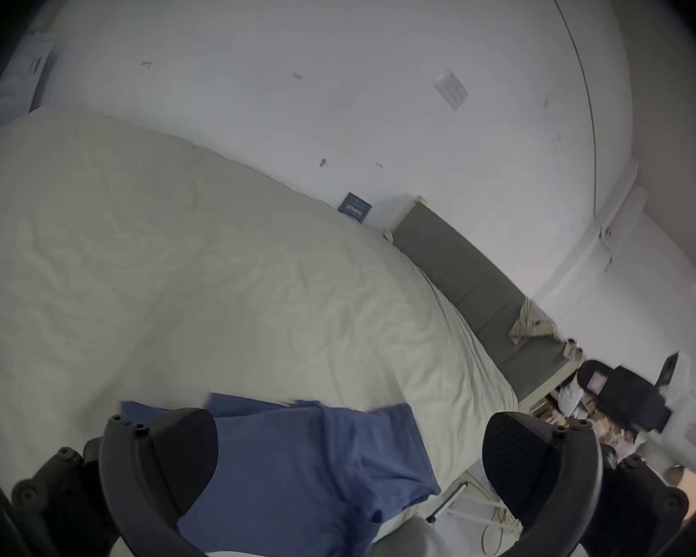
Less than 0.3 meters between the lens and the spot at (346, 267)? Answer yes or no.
no
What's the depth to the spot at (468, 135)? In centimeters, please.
roughly 123.2 centimeters
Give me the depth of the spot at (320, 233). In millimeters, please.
roughly 773 millimeters
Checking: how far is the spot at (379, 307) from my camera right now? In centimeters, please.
roughly 62.8 centimeters
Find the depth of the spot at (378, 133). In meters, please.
roughly 1.088 meters
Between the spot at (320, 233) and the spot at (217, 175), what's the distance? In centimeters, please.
roughly 39.0 centimeters
